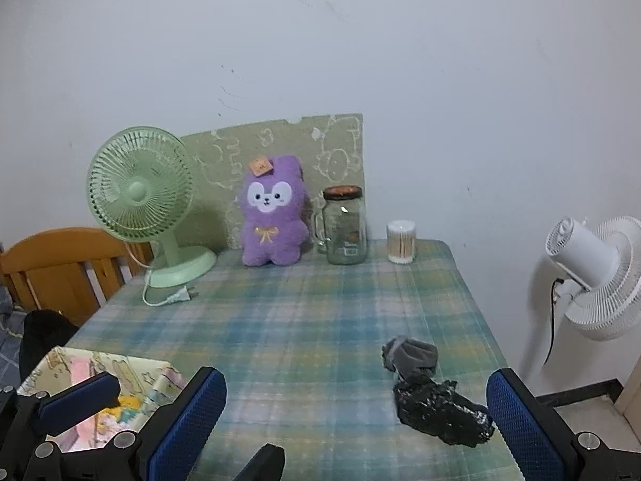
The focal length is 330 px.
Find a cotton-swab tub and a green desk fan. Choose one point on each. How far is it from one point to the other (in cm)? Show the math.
Cotton-swab tub: at (402, 243), depth: about 59.8 cm
Green desk fan: at (147, 201), depth: about 47.0 cm
Gap in the image plane: about 45.2 cm
Depth gap = 59.8 - 47.0 = 12.8 cm
Straight-line distance = sqrt(gap in the image plane^2 + depth gap^2) = sqrt(45.2^2 + 12.8^2) = 47.0 cm
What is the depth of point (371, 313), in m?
0.476
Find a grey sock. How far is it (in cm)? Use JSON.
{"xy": [411, 355], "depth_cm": 34.3}
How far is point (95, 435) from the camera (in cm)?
19.1
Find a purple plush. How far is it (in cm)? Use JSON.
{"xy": [271, 211], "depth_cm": 59.7}
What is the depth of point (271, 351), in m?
0.411
